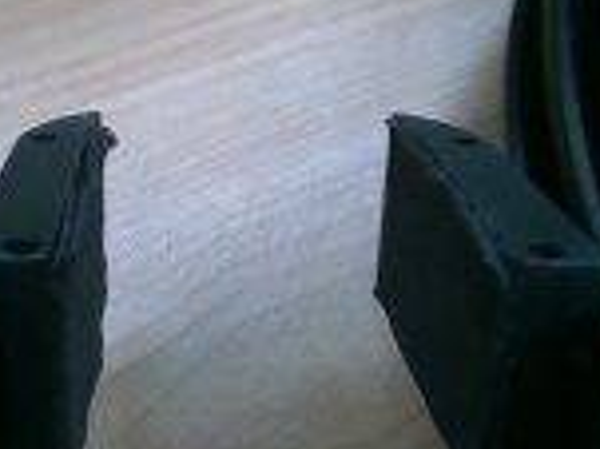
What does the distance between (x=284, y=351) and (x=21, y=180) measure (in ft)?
0.175

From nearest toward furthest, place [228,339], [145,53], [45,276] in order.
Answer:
[45,276]
[228,339]
[145,53]

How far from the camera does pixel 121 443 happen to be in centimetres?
11.5

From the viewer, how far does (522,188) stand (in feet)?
0.302

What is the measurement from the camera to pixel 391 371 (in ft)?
0.412

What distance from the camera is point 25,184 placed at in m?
0.082

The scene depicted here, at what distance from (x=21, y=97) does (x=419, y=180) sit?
0.076 meters

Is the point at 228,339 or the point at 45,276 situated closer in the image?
the point at 45,276

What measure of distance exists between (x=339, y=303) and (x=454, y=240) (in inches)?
1.84

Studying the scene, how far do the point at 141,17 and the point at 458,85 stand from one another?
0.185 feet

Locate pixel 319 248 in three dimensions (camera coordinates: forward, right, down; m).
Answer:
(0.133, 0.002, 0.003)

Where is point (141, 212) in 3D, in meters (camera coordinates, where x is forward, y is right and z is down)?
(0.131, -0.025, -0.002)

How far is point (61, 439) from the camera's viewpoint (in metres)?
0.076

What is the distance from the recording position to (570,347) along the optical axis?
0.252 feet

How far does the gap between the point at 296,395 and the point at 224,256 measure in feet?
0.075

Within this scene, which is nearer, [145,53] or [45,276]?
[45,276]

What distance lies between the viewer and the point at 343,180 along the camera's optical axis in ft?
0.457

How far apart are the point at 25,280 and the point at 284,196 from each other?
0.069 m

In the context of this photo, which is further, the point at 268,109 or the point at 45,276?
the point at 268,109

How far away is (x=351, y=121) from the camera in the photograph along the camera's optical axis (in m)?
0.145

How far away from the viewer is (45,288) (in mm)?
71

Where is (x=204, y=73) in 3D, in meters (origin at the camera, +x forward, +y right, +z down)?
(0.145, -0.016, -0.026)

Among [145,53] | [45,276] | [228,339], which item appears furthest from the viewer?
[145,53]
